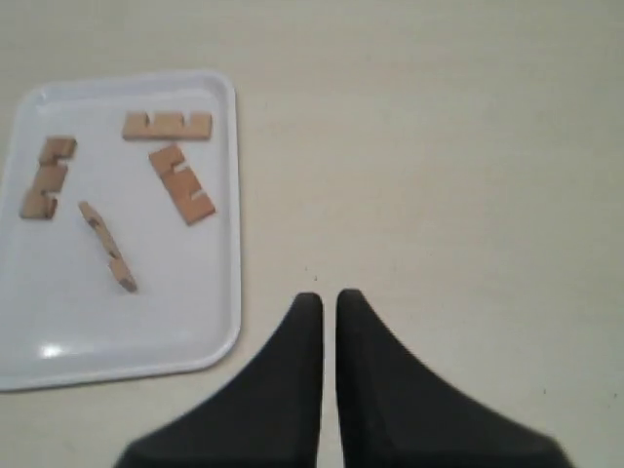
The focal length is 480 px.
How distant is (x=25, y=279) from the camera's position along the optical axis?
0.376 meters

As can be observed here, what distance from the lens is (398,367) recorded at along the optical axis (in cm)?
8.0

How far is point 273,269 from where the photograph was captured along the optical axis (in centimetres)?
37.5

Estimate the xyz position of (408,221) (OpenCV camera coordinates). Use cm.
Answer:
(7.9, 0.6, 39.1)

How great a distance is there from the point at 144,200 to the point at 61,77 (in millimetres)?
168

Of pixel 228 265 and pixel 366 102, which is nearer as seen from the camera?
pixel 228 265

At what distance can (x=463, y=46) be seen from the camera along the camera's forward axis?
0.471 metres

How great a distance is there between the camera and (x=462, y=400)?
69mm

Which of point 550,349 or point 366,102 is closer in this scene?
point 550,349

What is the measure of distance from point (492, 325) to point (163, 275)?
25.1 centimetres

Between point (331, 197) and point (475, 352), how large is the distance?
0.162 meters

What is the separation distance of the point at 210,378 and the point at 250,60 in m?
0.296

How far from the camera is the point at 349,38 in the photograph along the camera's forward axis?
0.480 metres

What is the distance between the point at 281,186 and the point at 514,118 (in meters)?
0.218

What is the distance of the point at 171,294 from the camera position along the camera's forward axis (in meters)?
0.368

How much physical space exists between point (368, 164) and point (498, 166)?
0.111 m

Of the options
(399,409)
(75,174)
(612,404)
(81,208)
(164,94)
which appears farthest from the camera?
(164,94)

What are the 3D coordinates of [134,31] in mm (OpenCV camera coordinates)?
(-179, -185, 491)

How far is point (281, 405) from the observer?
0.221 feet

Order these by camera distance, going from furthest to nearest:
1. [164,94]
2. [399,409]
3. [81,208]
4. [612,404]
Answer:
1. [164,94]
2. [81,208]
3. [612,404]
4. [399,409]

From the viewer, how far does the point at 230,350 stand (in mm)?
347

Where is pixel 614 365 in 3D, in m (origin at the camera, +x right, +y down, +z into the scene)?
(0.210, 0.104, 0.336)

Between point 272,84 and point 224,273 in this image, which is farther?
point 272,84
